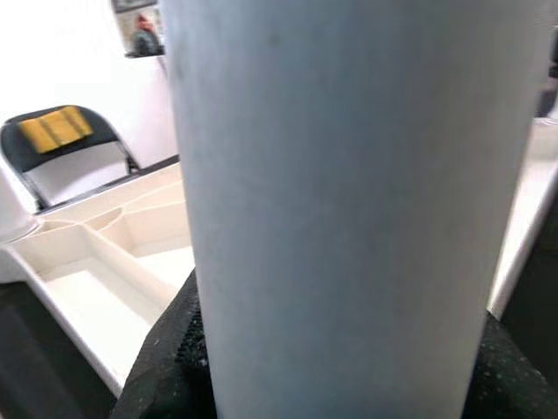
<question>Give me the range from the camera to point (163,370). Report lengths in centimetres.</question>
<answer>Roughly 5.7 centimeters.</answer>
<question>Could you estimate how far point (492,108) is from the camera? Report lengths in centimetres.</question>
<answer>Roughly 4.4 centimeters.</answer>
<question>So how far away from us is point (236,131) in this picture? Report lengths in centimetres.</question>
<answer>Roughly 4.5 centimeters.</answer>
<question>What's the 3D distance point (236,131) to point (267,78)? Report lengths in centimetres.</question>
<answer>Roughly 0.8 centimeters.</answer>
